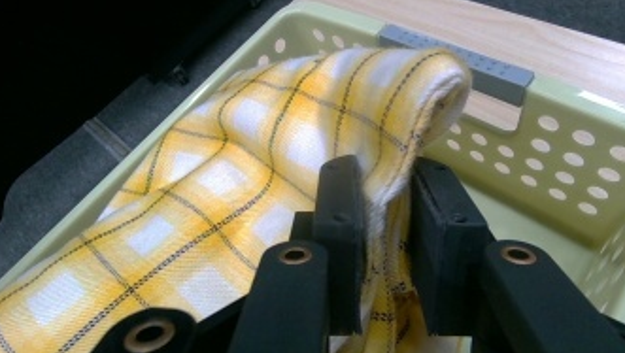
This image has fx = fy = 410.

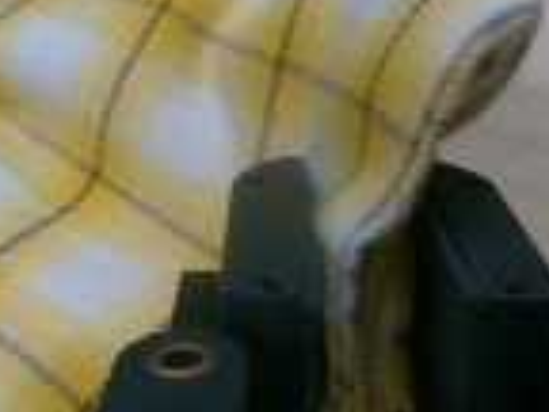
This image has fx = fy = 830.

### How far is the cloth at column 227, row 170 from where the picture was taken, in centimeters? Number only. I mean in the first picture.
14.8

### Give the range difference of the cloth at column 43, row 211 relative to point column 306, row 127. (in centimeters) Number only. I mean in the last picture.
3.4

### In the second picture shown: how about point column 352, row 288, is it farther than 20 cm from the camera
no

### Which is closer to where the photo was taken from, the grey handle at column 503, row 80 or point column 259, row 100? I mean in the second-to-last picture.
point column 259, row 100

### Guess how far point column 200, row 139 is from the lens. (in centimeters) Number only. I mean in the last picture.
11.7

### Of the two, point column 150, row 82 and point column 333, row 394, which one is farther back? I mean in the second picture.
point column 150, row 82

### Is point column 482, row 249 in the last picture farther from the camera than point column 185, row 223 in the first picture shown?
no

